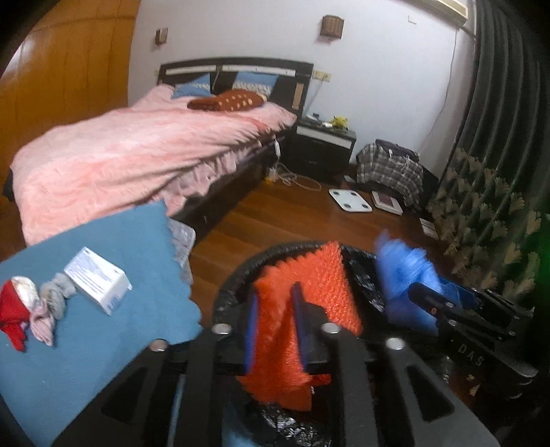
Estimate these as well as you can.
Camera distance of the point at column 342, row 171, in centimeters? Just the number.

163.7

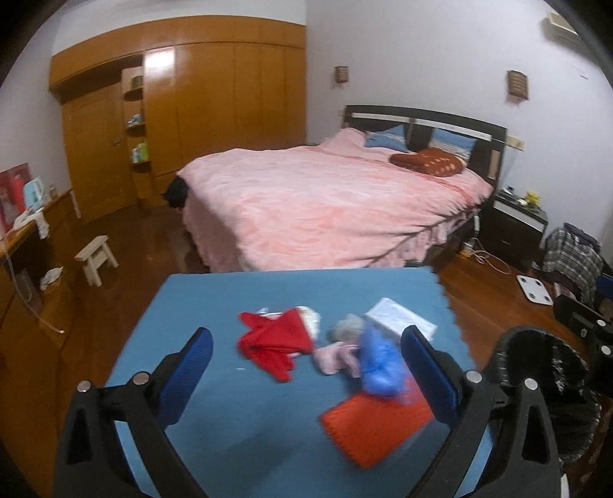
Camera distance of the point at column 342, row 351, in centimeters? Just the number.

28.2

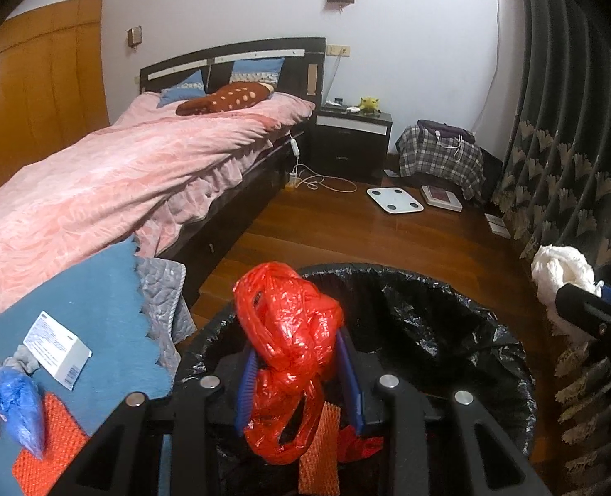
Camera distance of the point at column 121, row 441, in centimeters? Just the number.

3.7

